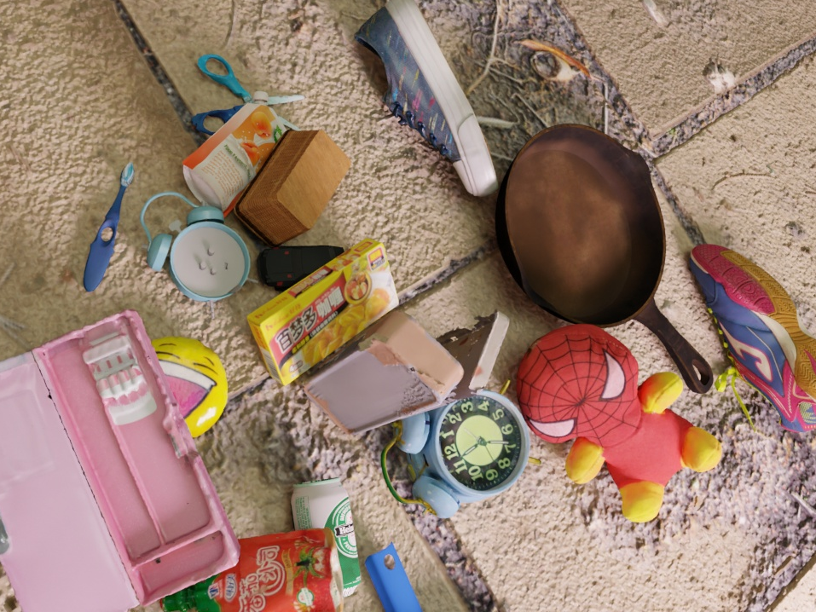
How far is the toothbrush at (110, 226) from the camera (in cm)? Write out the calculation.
Opposite edges: (133, 165), (86, 291)
Physical size across the view ≈ 12.5 cm
Size in the image = √((133 - 86)² + (291 - 165)²) = 134 px
Focal length ≈ 780 px
Depth = focal length · physical size / size in the image = 780 · 12.5 / 134 = 72.8 cm
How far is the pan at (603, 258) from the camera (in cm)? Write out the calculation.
Opposite edges: (611, 137), (691, 390)
Physical size across the view ≈ 29.8 cm
Size in the image = √((691 - 611)² + (390 - 137)²) = 265 px
Depth = focal length · physical size / size in the image = 780 · 29.8 / 265 = 87.7 cm
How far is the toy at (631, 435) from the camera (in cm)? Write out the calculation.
Opposite edges: (524, 355), (657, 515)
Physical size across the view ≈ 21.3 cm
Size in the image = √((657 - 524)² + (515 - 355)²) = 208 px
Depth = focal length · physical size / size in the image = 780 · 21.3 / 208 = 79.9 cm
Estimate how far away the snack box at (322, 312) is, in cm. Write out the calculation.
Opposite edges: (260, 354), (390, 268)
Physical size across the view ≈ 14.9 cm
Size in the image = √((390 - 260)² + (354 - 268)²) = 156 px
Depth = focal length · physical size / size in the image = 780 · 14.9 / 156 = 74.5 cm
